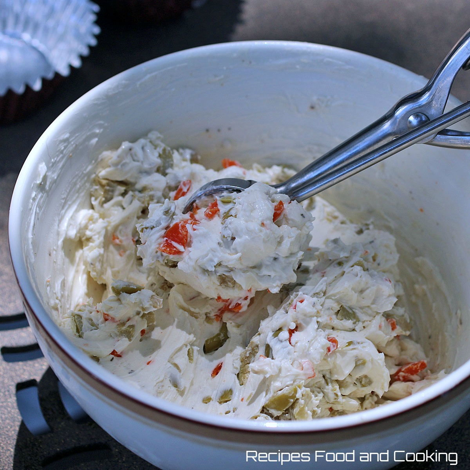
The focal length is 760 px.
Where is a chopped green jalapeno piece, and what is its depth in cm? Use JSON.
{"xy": [282, 399], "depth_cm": 23.9}
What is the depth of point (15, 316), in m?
0.30
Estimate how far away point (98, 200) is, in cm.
28.9
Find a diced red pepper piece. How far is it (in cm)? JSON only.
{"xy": [409, 371], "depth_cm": 27.0}
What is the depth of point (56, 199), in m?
0.27
